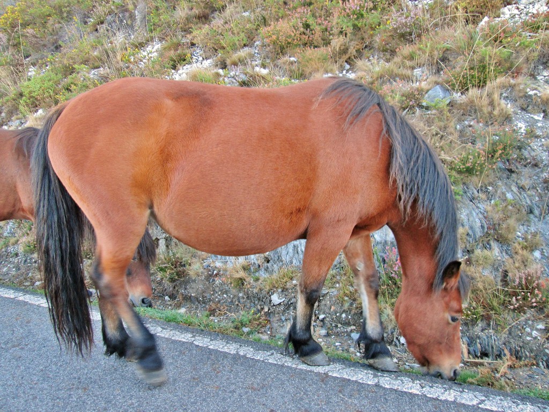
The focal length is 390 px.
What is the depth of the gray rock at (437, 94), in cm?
526.2
